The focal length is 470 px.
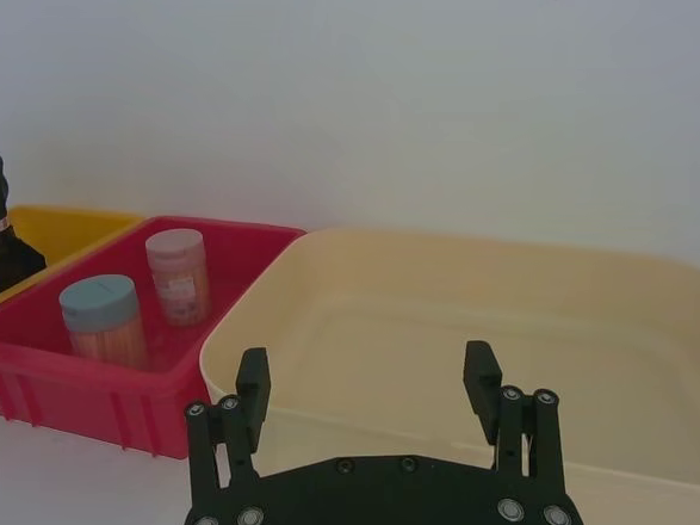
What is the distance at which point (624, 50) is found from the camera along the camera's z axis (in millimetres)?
350

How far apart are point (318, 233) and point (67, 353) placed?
0.785 ft

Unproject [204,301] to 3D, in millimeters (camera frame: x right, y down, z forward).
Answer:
(-135, 36, 436)

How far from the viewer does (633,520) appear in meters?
0.191

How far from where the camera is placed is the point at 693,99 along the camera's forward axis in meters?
0.352

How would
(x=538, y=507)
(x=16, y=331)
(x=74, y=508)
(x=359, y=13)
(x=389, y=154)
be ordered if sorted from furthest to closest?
(x=389, y=154), (x=359, y=13), (x=16, y=331), (x=74, y=508), (x=538, y=507)

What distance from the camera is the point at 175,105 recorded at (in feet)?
1.513

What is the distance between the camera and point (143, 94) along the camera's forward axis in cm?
46.4

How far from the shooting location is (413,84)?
1.311 feet

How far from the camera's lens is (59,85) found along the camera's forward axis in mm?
481

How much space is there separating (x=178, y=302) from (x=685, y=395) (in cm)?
41.6

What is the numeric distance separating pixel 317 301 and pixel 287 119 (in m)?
0.176

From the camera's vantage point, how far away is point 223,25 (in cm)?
41.7

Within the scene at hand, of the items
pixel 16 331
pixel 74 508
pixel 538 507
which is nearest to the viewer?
pixel 538 507

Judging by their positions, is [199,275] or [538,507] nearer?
[538,507]

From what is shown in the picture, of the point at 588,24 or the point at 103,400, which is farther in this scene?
the point at 588,24

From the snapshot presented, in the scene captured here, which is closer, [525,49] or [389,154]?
[525,49]

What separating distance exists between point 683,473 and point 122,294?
391 mm

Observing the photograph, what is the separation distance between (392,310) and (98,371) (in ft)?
0.861

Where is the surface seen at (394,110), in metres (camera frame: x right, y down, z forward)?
(0.039, -0.135, 0.414)

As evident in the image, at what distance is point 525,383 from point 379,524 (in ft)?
0.994

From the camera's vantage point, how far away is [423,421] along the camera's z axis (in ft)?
1.129

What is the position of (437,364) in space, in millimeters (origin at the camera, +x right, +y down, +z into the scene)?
(73, 85, 395)
